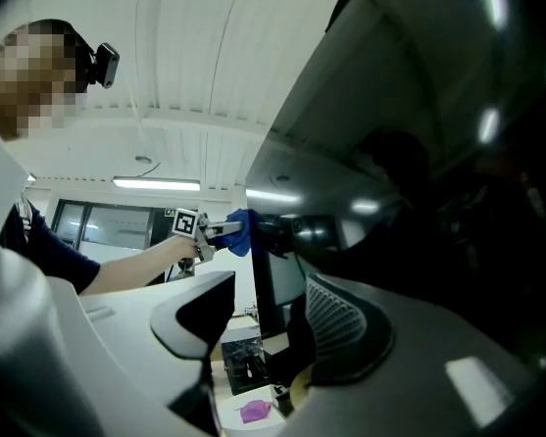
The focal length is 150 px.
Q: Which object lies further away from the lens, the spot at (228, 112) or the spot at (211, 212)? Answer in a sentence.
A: As for the spot at (228, 112) and the spot at (211, 212), the farther away is the spot at (211, 212).
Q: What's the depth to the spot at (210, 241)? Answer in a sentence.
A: From the viewpoint of this photo, the spot at (210, 241) is 0.40 metres away.
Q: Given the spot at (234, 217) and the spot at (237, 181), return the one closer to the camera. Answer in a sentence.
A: Measured from the camera, the closer of the spot at (234, 217) and the spot at (237, 181) is the spot at (234, 217).
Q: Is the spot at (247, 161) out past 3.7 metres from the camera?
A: Nope.
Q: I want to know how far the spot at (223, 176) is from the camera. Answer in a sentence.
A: The spot at (223, 176) lies at roughly 2.38 metres from the camera.
